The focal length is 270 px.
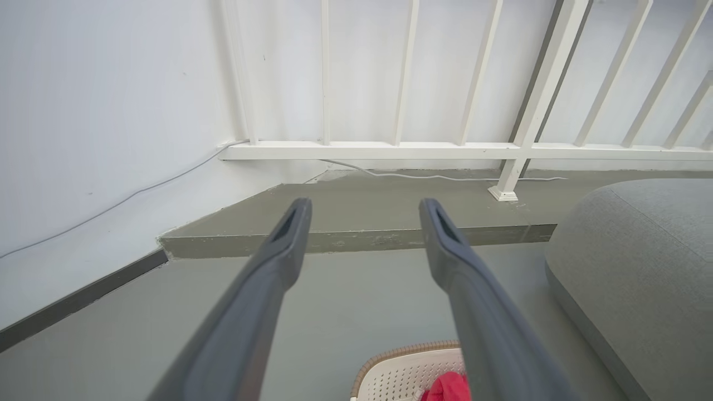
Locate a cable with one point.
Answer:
(434, 176)

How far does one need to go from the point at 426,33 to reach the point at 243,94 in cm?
59.3

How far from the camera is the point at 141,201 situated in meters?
0.612

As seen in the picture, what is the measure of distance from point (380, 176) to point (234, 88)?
55.0 centimetres

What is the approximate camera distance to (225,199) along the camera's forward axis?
79.2 centimetres

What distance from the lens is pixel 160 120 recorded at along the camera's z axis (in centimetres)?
57.8

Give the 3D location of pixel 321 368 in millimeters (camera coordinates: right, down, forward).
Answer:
(-65, 343, 521)

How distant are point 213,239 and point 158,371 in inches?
11.85

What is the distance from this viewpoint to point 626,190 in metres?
0.501

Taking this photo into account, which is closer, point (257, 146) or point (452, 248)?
point (452, 248)

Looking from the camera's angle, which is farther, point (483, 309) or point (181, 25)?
point (181, 25)

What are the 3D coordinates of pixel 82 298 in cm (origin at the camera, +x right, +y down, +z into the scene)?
(-62.0, 24.4, 58.6)

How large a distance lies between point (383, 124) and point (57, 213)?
895 millimetres

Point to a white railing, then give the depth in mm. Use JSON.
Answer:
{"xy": [401, 150], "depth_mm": 768}

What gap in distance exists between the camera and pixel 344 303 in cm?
64.0

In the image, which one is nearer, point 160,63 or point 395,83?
point 160,63

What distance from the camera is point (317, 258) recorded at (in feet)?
2.467

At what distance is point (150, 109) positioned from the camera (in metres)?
0.555

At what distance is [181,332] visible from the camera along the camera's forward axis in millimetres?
564
